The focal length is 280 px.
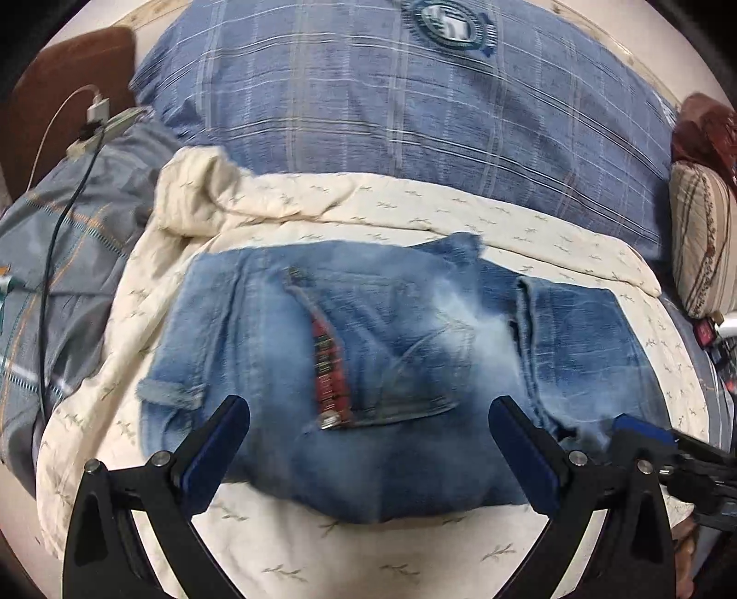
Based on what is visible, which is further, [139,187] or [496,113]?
[496,113]

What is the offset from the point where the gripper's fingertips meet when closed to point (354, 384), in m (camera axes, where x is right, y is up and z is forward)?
(-0.007, -0.002, 0.020)

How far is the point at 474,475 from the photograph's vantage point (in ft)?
0.439

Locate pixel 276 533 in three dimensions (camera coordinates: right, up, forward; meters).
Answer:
(-0.054, -0.129, 0.125)

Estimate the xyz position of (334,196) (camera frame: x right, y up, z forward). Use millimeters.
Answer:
(-42, 154, 339)

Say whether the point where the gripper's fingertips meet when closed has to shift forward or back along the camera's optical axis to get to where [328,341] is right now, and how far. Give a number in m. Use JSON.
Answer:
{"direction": "forward", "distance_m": 0.030}

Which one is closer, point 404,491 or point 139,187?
point 404,491

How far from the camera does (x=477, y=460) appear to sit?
0.139 m

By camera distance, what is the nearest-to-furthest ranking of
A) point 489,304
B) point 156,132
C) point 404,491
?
point 404,491 → point 489,304 → point 156,132

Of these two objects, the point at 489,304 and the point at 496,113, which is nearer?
the point at 489,304

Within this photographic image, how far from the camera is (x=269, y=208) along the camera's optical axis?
303 millimetres

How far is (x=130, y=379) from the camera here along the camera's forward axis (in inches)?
6.63

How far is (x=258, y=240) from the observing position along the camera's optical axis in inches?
11.35

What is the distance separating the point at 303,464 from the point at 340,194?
1.049ft

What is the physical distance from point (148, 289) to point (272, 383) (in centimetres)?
18.4

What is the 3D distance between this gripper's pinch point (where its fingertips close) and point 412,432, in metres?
0.040

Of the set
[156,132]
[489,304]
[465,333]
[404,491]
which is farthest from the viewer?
[156,132]

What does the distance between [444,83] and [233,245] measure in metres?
0.365

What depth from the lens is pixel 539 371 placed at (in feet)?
0.612

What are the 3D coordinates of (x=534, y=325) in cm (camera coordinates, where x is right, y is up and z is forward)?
(13.4, -0.7, 19.9)

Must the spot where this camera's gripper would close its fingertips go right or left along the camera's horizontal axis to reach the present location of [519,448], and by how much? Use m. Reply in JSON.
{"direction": "right", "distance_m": 0.051}

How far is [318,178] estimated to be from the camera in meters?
0.362

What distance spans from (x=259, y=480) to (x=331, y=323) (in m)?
0.100

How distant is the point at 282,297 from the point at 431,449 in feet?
0.422

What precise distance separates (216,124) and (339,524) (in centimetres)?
49.8

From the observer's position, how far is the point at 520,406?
169 millimetres

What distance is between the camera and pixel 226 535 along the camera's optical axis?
118 mm
